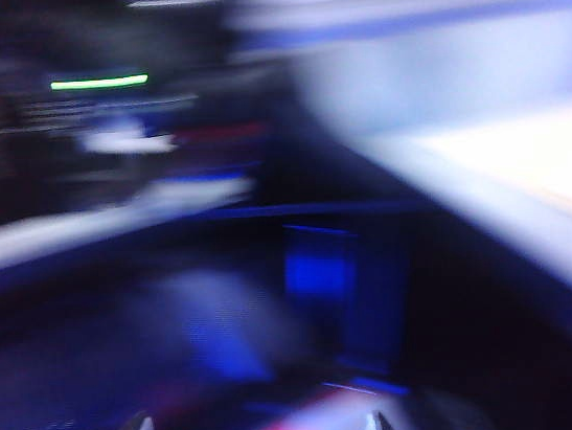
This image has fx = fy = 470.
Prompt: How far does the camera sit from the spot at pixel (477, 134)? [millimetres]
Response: 331mm.

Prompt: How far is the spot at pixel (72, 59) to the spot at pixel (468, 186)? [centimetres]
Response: 20.8cm.

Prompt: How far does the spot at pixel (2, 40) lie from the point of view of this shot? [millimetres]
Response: 192mm.

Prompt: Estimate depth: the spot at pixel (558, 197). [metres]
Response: 0.247m.

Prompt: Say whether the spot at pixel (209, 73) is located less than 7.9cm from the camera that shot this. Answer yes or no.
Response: No.

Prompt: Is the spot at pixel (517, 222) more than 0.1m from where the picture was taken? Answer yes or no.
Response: Yes.

